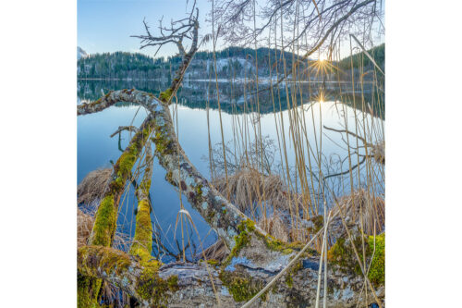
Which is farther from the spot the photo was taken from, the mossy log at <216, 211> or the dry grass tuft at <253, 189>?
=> The dry grass tuft
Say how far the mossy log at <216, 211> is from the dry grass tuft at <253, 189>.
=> Approx. 32.4 inches
